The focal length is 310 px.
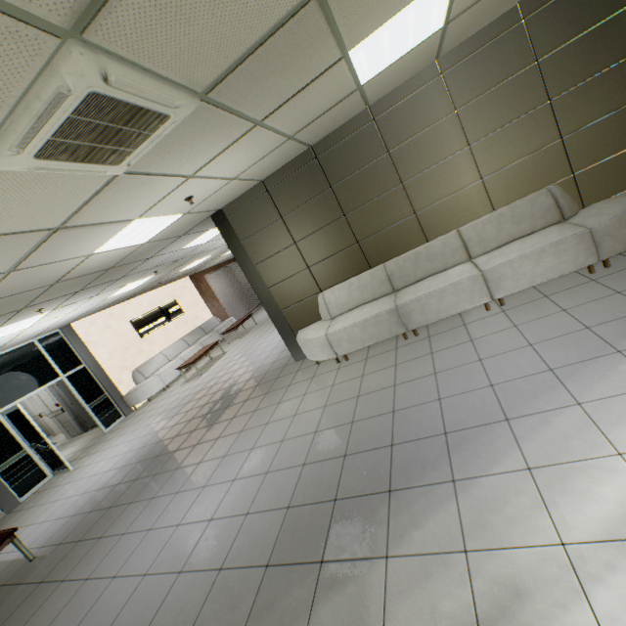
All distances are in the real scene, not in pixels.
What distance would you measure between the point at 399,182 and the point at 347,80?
184 cm

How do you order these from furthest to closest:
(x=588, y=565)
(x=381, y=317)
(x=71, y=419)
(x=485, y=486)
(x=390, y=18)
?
(x=71, y=419) > (x=381, y=317) > (x=390, y=18) > (x=485, y=486) > (x=588, y=565)

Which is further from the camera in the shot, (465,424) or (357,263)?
(357,263)

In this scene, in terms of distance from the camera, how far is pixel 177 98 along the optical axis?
82.0 inches

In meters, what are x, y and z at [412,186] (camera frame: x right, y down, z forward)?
(1.53, -1.95, 4.81)

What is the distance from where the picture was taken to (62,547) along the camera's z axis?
434cm

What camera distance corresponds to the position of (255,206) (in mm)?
5566

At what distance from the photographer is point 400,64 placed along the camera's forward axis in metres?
3.66

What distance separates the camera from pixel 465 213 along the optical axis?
4.75m

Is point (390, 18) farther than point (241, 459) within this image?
No

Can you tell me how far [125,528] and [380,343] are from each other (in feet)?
14.1

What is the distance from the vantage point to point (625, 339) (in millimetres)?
2697

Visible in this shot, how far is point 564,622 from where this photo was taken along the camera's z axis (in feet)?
4.63

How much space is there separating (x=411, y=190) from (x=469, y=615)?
478 centimetres

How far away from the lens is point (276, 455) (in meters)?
3.76

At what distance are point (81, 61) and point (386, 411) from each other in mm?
3569

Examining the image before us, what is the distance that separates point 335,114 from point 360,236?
71.5 inches

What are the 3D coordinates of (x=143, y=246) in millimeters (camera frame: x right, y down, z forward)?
(-2938, -1143, 5418)

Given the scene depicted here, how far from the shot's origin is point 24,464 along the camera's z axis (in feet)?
24.6

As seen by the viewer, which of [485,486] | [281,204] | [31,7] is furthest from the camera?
[281,204]

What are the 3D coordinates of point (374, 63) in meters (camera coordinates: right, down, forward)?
(0.64, -2.60, 3.26)

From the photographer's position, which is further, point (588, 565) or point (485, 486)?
point (485, 486)

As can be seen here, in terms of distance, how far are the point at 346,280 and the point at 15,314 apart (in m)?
5.67
